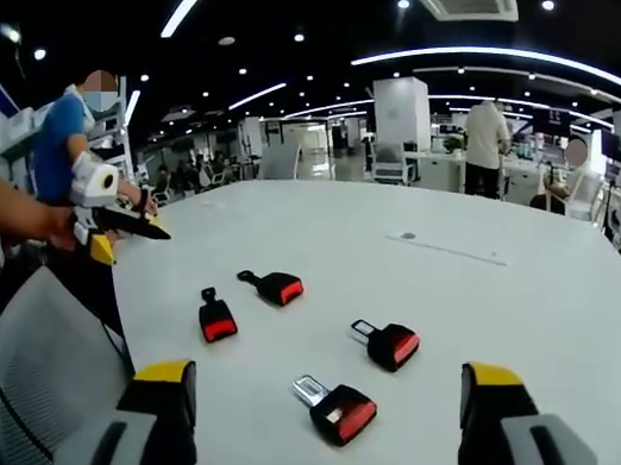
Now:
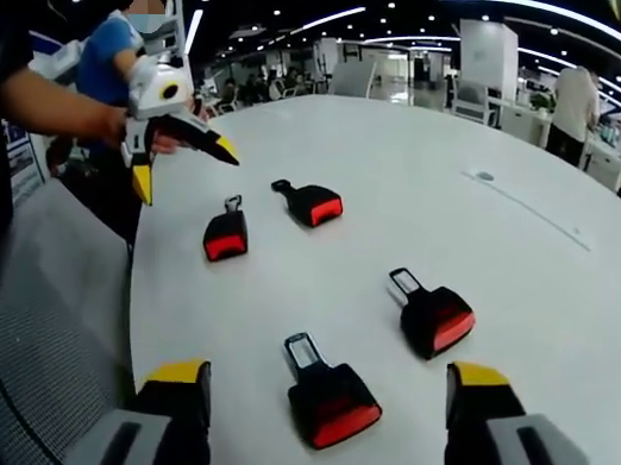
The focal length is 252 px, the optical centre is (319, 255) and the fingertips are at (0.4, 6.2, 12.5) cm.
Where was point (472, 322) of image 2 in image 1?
[418, 340]
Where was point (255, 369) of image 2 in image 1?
[275, 407]
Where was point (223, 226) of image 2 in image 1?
[211, 314]
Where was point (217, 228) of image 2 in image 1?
[207, 316]
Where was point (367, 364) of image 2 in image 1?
[354, 383]
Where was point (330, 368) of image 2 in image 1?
[331, 390]
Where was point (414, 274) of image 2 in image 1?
[368, 321]
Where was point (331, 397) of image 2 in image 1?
[340, 404]
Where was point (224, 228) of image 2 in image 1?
[213, 315]
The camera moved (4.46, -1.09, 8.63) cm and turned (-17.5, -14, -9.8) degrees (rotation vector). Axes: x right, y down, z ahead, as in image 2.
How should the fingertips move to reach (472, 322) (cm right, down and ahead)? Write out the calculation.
In image 1: (418, 340)
Lens distortion: noticeable, but triangulation still works here
With the camera's turn undone = (418, 340) rotated by (17.5, 14, 9.8) degrees = (477, 287)
Shift in y = 287 - 322 = -35 px
Pixels from centre = 287 - 255 = 32 px
Depth = (focal length * move down - pixels from centre * move ahead) / shift = (252 * (-1.09) - 32 * 8.63) / (-35) = (-274.68 - 276.16) / (-35) = -550.84 / (-35) = 15.7 cm
Right of the camera: about 11.3 cm
Down from the camera: about 5.0 cm
From the fingertips = (right, down, depth) - fingertips = (11.3, 5.0, 15.7) - (0.4, 6.2, 12.5) = (10.9, -1.2, 3.2) cm
Between the fingers? no
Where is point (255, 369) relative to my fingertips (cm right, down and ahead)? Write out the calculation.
In image 1: (275, 407)
Lens distortion: too large to triangulate
Depth by eye: about 17.7 cm
Right of the camera: about -5.0 cm
Down from the camera: about 8.8 cm
From the fingertips = (right, down, depth) - fingertips = (-5.0, 8.8, 17.7) - (0.4, 6.2, 12.5) = (-5.4, 2.6, 5.2) cm
Between the fingers? no
